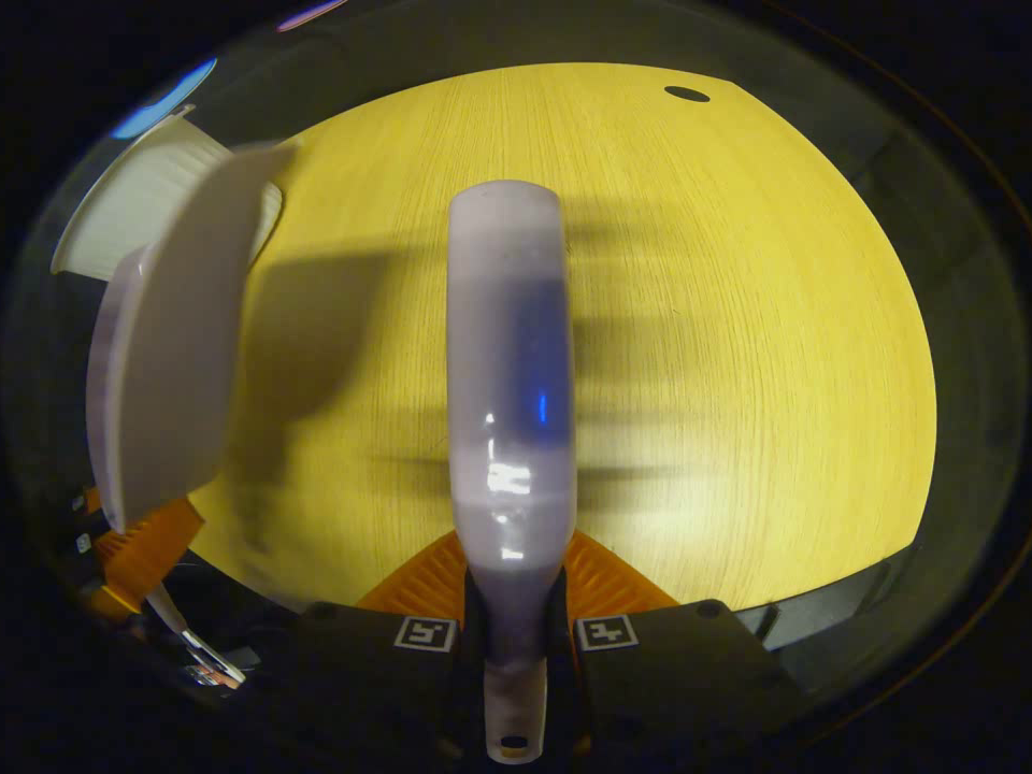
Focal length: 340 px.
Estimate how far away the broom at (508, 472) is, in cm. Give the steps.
Physical size ≈ 3.8 cm
Edge pixels: (450, 474), (574, 470)
Size in pixels = √((574 - 450)² + (474 - 470)²) = 124 px
Depth = focal length · physical size / size in pixels = 340 · 3.8 / 124 = 10.4 cm
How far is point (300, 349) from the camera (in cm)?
26.2
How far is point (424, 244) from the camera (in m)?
0.247
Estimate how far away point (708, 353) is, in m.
0.191
